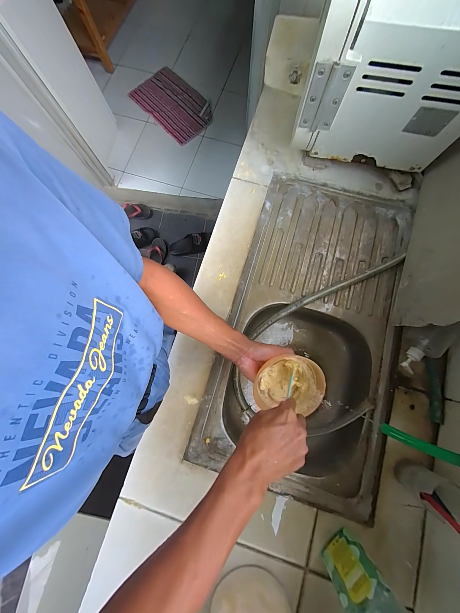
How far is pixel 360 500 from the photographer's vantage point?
503mm

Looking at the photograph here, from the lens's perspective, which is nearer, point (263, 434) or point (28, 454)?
point (28, 454)

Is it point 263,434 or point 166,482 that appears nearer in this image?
point 263,434

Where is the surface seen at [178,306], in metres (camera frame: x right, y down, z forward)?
(-0.091, -0.005, 0.397)

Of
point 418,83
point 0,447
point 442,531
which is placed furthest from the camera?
point 442,531

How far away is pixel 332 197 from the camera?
1.994ft

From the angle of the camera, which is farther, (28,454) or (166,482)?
(166,482)

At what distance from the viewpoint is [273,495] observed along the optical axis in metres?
0.490

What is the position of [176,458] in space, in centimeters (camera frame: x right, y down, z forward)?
(-11.6, 32.0, 50.0)

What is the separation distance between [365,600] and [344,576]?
48 millimetres

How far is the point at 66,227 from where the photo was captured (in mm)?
201

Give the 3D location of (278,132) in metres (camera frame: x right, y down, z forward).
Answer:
(0.138, -0.508, 0.629)

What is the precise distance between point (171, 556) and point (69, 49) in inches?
73.23

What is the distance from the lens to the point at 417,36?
333mm

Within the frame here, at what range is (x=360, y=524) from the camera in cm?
49.0

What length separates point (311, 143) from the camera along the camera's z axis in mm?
507

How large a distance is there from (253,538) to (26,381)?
1.814 feet

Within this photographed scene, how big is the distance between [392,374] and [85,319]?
0.615m

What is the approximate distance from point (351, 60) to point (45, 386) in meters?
0.608

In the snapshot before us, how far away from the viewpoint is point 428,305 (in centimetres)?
48.0

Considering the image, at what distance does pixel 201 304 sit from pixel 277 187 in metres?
0.409

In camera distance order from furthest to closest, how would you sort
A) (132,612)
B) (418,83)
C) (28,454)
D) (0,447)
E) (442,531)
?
(442,531) → (418,83) → (132,612) → (28,454) → (0,447)

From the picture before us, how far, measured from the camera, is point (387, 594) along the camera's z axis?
0.364 meters
